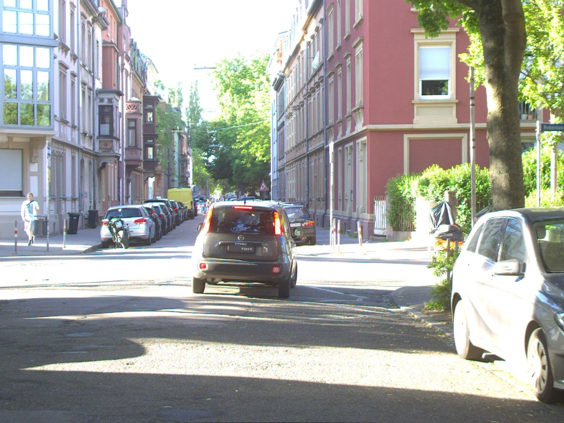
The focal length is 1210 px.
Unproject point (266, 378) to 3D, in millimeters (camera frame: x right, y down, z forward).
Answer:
(-138, 1449, 10590)

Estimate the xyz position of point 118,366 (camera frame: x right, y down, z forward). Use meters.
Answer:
(-1.50, 1.42, 11.12)

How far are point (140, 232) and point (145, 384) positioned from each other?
32115mm

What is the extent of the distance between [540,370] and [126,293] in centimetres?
1061

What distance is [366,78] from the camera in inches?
1831

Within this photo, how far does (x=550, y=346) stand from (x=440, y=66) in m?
33.3

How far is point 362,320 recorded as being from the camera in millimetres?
16586

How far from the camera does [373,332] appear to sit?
49.0 ft

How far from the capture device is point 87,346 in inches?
496

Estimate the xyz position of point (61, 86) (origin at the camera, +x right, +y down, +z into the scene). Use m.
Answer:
(-8.21, -4.64, 44.91)

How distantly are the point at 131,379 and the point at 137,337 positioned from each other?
3267 mm

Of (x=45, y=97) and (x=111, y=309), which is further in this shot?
(x=45, y=97)

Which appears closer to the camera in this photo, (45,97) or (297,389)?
(297,389)

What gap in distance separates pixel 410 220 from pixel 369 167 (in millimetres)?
5586

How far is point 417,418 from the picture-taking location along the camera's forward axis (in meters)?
8.88

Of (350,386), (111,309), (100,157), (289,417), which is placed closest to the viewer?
(289,417)

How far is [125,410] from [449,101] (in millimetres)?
34671

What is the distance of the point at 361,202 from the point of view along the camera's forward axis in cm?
4935

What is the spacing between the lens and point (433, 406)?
9.56 meters

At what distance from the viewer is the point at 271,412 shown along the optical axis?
28.8 feet

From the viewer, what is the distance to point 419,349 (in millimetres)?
13370

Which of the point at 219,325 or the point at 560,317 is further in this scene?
the point at 219,325

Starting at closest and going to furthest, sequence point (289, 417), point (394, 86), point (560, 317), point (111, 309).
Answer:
point (289, 417)
point (560, 317)
point (111, 309)
point (394, 86)
